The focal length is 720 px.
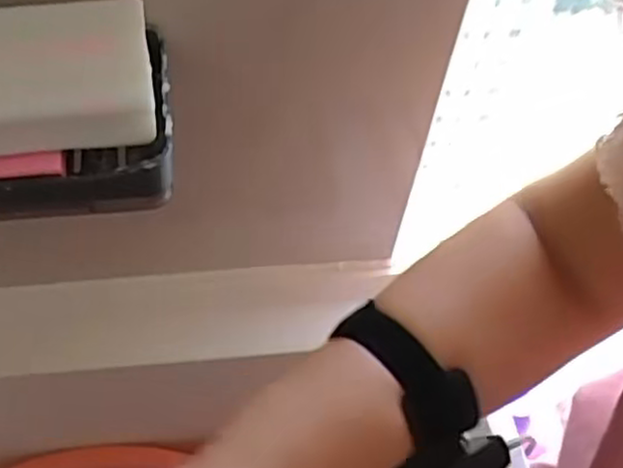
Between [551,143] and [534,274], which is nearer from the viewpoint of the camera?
[534,274]

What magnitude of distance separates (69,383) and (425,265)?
0.882ft

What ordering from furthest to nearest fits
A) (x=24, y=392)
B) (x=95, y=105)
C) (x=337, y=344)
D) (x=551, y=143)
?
(x=551, y=143)
(x=24, y=392)
(x=337, y=344)
(x=95, y=105)

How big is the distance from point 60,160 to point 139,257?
19.2cm

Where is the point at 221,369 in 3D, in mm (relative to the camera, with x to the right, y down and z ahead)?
(-63, 94, 499)

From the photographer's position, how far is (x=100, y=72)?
30.0cm

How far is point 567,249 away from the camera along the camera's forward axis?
0.356 m

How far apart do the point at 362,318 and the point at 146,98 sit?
0.144 m

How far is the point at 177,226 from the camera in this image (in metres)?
0.479

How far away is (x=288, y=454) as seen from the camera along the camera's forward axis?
30.2cm

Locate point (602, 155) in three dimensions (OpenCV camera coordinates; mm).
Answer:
(114, -31, 310)

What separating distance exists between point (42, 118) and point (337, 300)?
0.955 feet

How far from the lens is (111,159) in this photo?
326 millimetres

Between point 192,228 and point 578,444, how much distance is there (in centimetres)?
26.1

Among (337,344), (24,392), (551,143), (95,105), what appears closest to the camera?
(95,105)

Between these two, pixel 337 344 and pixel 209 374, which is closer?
pixel 337 344

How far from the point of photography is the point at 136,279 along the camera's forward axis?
1.652ft

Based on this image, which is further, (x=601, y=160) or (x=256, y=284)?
(x=256, y=284)

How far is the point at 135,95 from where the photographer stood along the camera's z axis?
0.298 m

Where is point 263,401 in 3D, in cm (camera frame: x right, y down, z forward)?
(-2.1, 7.4, 31.8)

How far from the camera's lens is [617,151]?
30.5 centimetres

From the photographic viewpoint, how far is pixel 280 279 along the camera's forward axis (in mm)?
527

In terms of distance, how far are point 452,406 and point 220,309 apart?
21.0cm
